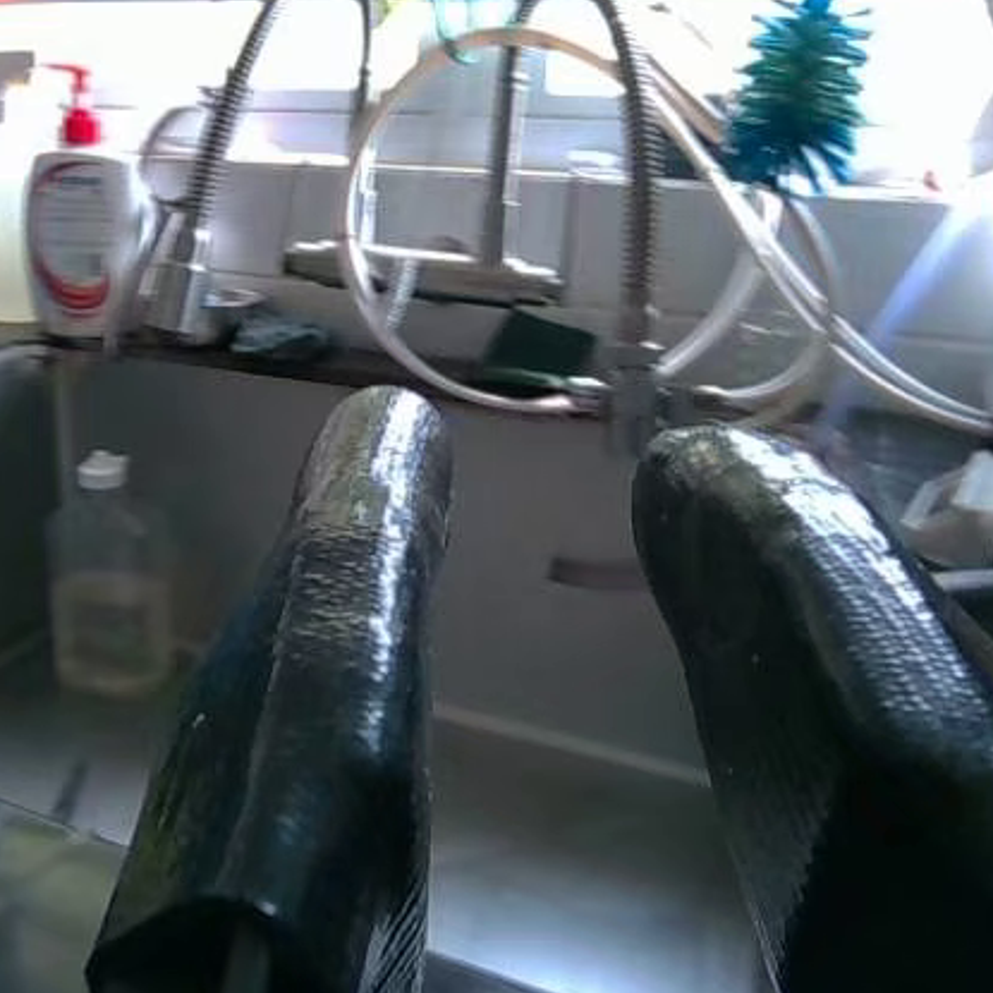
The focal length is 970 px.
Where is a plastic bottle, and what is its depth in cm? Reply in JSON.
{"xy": [111, 596], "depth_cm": 63.5}
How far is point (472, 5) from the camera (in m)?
0.59
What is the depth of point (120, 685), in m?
0.64
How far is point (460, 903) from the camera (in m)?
0.49
